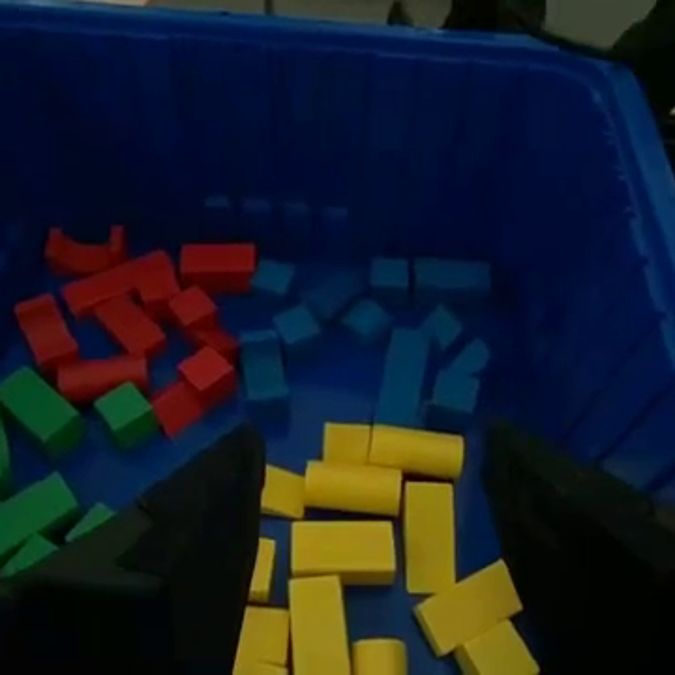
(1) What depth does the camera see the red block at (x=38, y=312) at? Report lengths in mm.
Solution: Roughly 466mm from the viewpoint.
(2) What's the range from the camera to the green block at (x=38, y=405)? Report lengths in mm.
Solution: Depth: 409mm.
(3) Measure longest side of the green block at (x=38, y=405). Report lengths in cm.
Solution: 6.7cm end to end.
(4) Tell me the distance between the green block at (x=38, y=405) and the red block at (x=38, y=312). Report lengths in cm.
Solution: Roughly 9.2cm.
